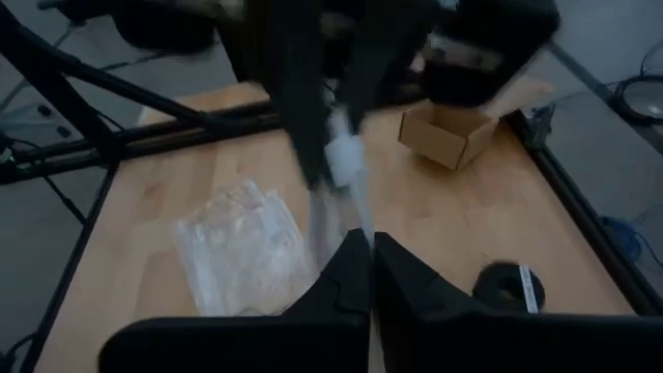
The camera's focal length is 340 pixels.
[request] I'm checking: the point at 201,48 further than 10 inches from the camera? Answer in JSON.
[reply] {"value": false}
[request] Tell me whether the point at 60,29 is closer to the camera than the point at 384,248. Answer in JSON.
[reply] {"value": false}
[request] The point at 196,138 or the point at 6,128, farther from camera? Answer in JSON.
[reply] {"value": "point at 6,128"}
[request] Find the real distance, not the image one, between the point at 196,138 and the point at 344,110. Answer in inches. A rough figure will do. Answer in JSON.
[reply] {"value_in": 24}
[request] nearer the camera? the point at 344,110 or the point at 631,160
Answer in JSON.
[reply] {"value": "point at 344,110"}
